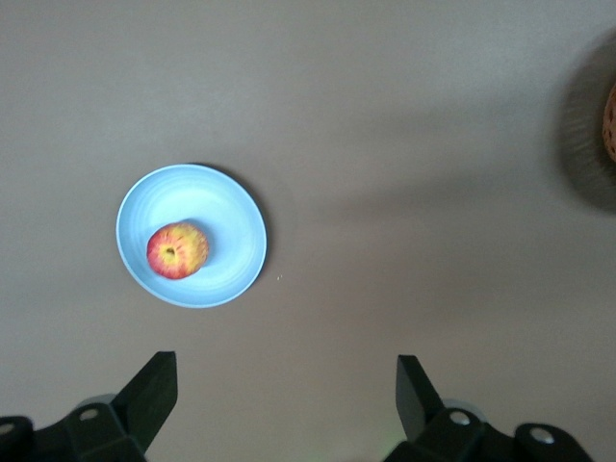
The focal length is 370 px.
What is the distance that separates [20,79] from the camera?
1.514 ft

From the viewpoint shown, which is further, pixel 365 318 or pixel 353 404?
pixel 353 404

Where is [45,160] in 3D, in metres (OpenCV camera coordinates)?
(-0.352, -0.099, 0.490)

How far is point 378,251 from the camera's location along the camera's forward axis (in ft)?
1.715

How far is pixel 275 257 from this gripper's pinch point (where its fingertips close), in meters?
0.366

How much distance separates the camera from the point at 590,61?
0.450m

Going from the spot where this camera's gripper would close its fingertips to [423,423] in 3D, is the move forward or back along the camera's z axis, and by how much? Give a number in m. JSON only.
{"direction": "back", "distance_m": 0.050}

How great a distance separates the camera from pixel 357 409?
1.966 feet

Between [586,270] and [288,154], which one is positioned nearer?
[288,154]

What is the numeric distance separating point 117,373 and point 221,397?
167 mm

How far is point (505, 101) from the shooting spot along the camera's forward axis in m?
0.464

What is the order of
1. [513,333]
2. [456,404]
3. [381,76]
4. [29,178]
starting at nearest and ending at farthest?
[381,76], [29,178], [513,333], [456,404]

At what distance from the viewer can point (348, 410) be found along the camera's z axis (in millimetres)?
600

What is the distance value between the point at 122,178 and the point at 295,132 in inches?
9.45

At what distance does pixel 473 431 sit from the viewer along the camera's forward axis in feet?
0.324

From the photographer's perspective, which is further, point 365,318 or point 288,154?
point 365,318

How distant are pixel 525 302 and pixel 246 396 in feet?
1.471

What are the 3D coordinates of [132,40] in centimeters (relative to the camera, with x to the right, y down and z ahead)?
(-21.7, -23.6, 44.8)

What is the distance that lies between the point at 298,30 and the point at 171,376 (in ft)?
1.393

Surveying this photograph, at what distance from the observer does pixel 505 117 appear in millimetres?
470

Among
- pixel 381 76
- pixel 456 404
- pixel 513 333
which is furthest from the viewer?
pixel 456 404

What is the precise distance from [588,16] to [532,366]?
1.576ft

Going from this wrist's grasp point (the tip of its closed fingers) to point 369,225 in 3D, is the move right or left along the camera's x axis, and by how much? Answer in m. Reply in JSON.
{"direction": "right", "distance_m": 0.090}

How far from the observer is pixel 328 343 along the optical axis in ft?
1.855

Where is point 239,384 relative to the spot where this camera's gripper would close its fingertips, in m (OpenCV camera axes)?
(-0.103, 0.174, 0.424)

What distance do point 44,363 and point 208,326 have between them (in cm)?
27.2

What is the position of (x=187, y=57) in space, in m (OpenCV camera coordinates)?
(-0.151, -0.218, 0.453)
